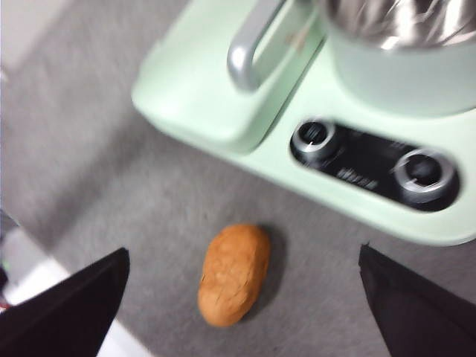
the potato width estimate - 54 mm.
the potato depth (from camera) - 290 mm.
approx. length of the potato - 88 mm.
the potato seen at <236, 258> to the knob seen at <424, 171> straight line - 161 mm.
the knob seen at <424, 171> depth (from camera) - 235 mm.
